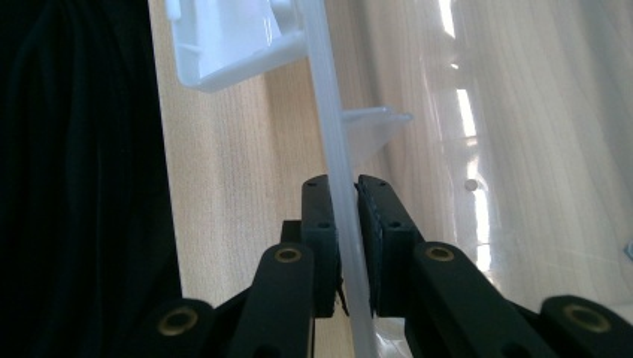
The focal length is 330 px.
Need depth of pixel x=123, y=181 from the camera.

approx. 7.6 in

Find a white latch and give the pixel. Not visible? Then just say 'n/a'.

x=224, y=45

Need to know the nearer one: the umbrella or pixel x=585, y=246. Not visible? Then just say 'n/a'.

n/a

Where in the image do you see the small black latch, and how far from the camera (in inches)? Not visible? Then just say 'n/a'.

n/a

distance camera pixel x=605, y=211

approx. 6.6 in

